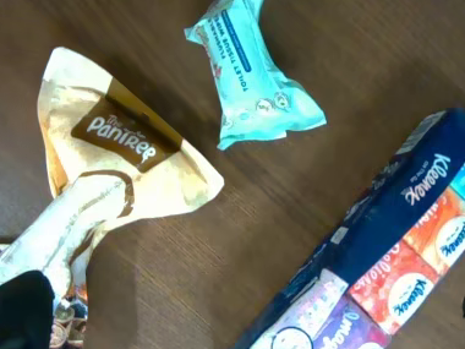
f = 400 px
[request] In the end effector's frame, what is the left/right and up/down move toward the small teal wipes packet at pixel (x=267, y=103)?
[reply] Left by 0.005 m, down by 0.020 m.
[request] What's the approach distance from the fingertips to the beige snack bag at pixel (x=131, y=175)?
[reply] Roughly 0.165 m.
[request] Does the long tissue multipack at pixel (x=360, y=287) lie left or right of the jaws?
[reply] Right.
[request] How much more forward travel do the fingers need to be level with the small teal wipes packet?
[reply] Roughly 0.198 m.
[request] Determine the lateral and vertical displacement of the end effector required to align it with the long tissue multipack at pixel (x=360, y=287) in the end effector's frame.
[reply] Right by 0.058 m, down by 0.127 m.
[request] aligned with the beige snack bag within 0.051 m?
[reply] No.
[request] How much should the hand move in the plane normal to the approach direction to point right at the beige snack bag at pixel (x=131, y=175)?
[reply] Left by 0.097 m, down by 0.061 m.
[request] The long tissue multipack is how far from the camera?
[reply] Roughly 0.268 m.
